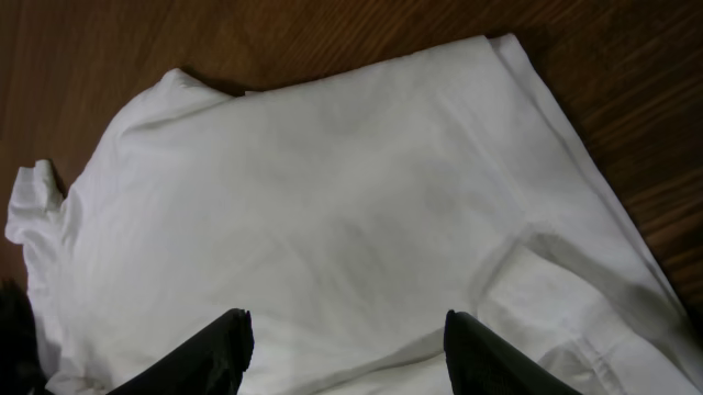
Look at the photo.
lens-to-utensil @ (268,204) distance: Not found.
pixel (616,306) vs pixel (367,251) farther: Pixel (367,251).
viewer distance to pixel (376,345): 187mm.
table position in the image: (276,34)
